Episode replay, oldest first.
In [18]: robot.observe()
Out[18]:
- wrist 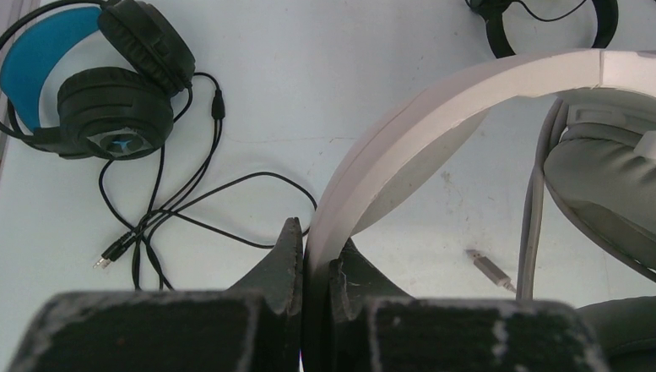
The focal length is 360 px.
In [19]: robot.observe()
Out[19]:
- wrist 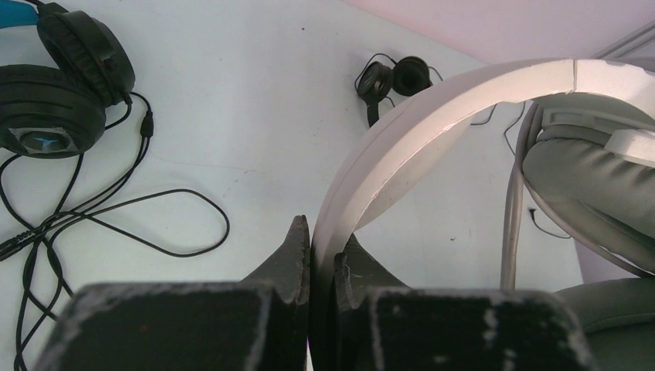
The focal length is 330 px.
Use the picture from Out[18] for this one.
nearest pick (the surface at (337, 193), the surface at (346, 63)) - The surface at (337, 193).
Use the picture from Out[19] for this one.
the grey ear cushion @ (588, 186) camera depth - 12 centimetres.
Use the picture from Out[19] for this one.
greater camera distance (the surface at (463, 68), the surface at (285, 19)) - The surface at (463, 68).
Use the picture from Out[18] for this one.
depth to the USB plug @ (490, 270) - 39 centimetres.
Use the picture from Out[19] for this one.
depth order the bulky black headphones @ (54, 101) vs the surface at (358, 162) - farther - The bulky black headphones @ (54, 101).
